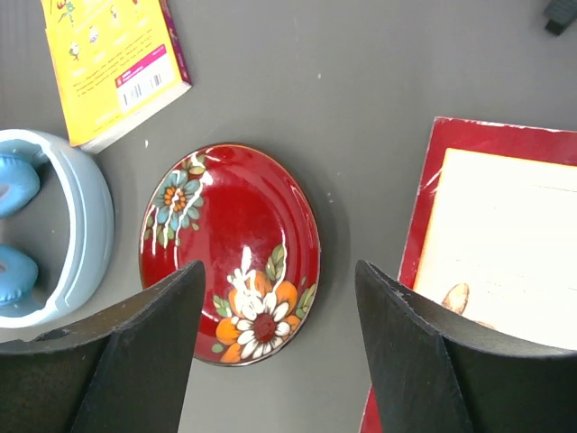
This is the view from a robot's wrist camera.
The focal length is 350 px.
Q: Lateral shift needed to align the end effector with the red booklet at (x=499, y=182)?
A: 113mm right.
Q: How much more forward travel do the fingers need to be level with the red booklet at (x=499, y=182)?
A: 50mm.
